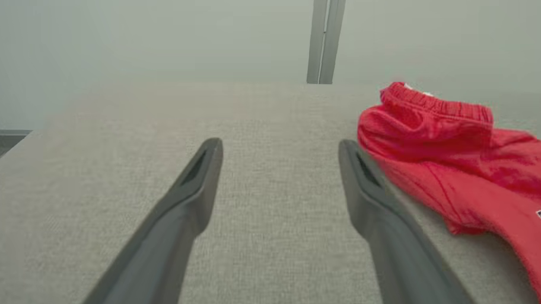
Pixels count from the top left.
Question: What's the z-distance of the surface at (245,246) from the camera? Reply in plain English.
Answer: The camera is 22.3 cm from the surface at (245,246).

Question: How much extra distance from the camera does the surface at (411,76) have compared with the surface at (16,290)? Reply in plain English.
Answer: About 59.4 cm.

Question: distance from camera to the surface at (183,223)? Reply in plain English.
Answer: 7.5 cm from the camera.

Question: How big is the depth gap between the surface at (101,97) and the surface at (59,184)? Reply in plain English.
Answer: The surface at (101,97) is farther by 16.1 cm.

